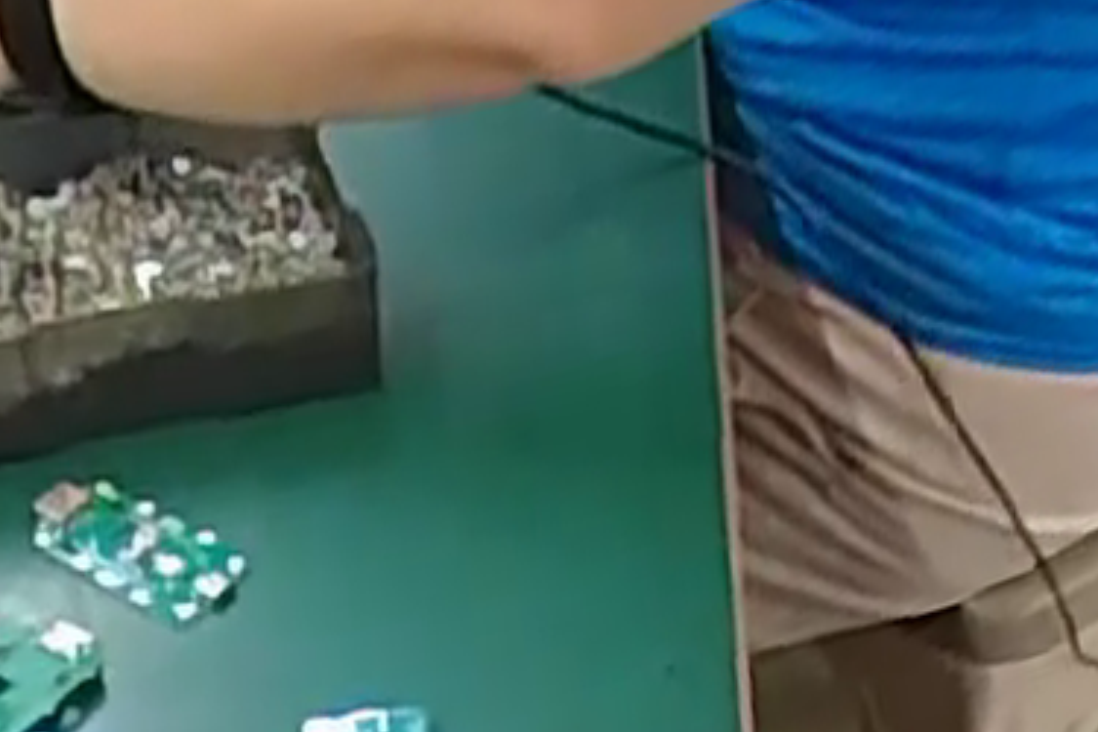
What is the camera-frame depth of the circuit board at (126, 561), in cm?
59.2
